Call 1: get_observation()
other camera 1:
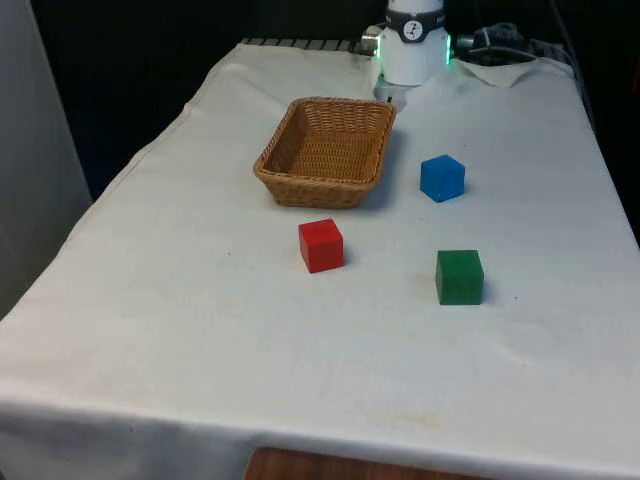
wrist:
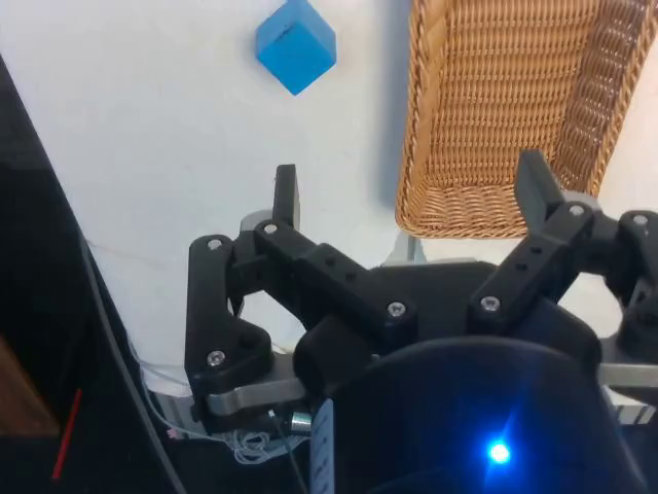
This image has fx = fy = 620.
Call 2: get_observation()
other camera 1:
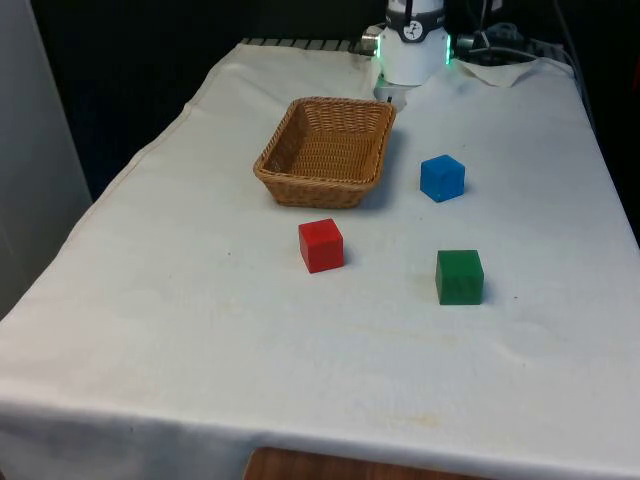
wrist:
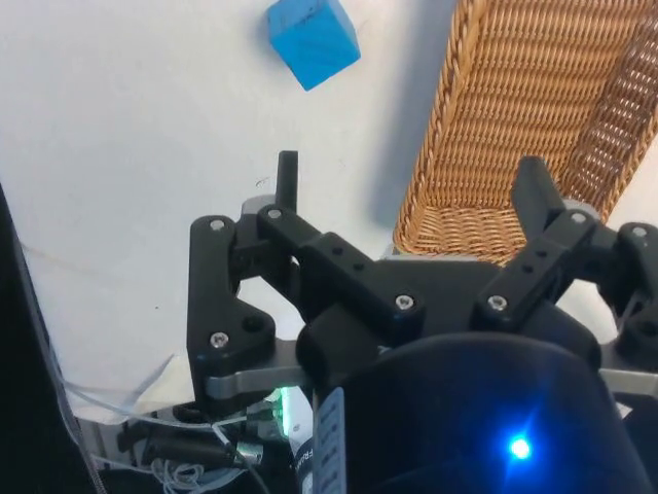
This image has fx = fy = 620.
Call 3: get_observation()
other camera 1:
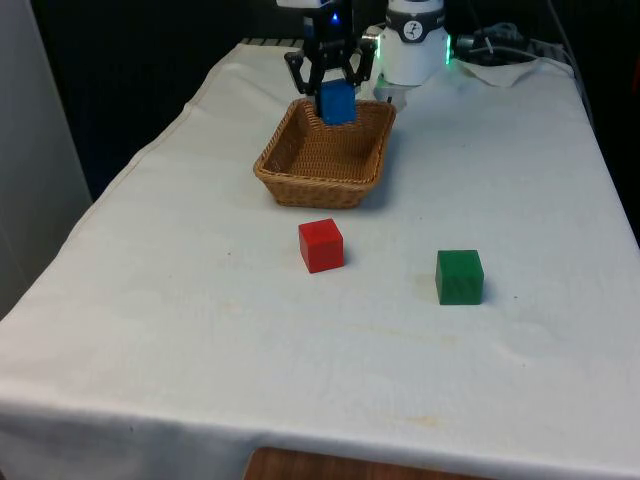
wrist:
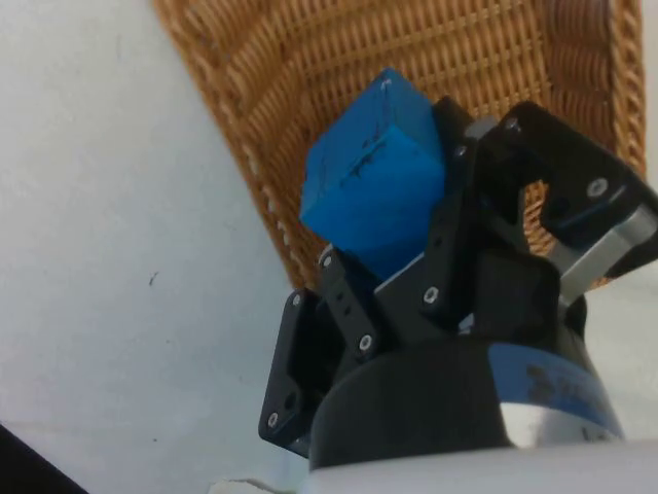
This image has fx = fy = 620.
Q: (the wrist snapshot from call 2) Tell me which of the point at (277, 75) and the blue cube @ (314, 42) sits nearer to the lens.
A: the blue cube @ (314, 42)
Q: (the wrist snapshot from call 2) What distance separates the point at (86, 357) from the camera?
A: 0.762 metres
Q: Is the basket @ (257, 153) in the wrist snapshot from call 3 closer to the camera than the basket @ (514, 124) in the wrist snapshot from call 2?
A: yes
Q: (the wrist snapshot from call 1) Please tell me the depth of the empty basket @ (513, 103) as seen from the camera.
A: 0.592 metres
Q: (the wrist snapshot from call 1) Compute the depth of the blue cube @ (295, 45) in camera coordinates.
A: 0.506 metres
